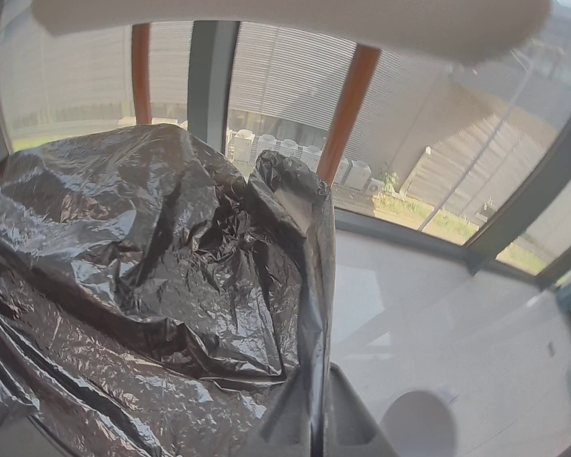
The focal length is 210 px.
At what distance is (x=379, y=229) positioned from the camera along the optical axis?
2.946 ft

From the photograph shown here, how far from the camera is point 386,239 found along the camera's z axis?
0.92 m

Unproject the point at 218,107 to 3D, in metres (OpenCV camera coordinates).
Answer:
(-0.212, -0.376, 0.605)

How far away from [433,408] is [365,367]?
0.27 metres

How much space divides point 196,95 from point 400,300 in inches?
37.66

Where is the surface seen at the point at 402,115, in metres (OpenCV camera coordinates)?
(0.402, -0.417, 0.641)

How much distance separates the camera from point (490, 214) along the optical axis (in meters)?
0.86

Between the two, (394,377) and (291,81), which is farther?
(291,81)

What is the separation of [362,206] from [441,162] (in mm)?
401

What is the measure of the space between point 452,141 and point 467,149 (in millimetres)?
97

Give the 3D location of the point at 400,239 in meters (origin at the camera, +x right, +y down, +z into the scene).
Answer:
(0.546, 0.041, 0.911)

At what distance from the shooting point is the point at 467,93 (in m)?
0.53

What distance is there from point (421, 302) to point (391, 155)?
24.30 inches

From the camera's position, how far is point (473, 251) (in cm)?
95.6

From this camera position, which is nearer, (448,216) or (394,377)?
(394,377)

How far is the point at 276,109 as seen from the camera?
0.68m

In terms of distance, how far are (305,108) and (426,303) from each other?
89.5 cm

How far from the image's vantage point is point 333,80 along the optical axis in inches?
23.61

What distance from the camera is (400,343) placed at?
577mm

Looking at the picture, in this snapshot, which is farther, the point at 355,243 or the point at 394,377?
the point at 355,243

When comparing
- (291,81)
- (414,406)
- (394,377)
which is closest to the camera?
(414,406)

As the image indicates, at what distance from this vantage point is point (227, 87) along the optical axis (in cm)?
61.3

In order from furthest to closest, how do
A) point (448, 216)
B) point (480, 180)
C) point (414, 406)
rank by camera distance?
point (448, 216), point (480, 180), point (414, 406)
